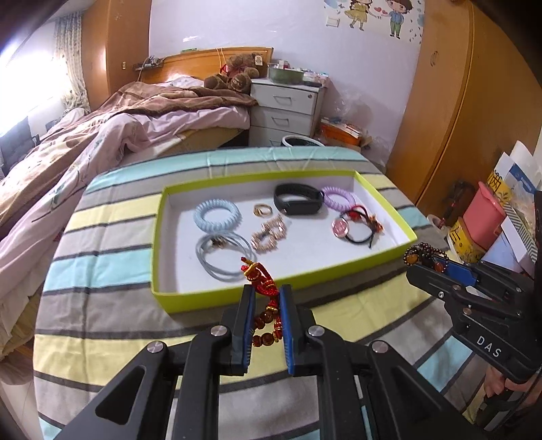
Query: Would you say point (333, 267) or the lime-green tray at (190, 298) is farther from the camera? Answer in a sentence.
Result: It would be point (333, 267).
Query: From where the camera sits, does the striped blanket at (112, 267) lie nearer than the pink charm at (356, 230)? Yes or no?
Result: yes
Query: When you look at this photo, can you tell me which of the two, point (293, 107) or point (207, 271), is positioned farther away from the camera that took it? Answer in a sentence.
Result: The more distant is point (293, 107).
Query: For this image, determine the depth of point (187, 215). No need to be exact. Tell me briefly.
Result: Looks like 24 centimetres.
